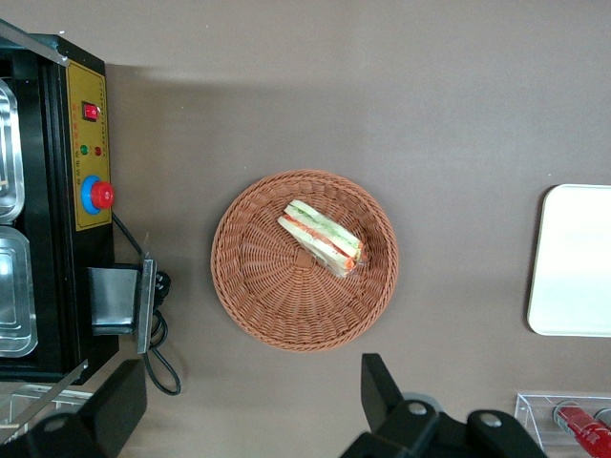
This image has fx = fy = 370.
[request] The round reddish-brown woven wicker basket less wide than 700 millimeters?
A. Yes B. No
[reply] A
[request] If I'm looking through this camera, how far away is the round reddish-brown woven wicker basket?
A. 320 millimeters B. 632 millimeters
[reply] B
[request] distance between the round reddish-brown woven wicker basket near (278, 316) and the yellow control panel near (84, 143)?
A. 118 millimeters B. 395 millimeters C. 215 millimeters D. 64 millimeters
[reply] B
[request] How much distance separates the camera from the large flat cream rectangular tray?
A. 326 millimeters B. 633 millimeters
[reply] B
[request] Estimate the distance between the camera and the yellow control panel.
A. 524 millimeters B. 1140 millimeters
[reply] A
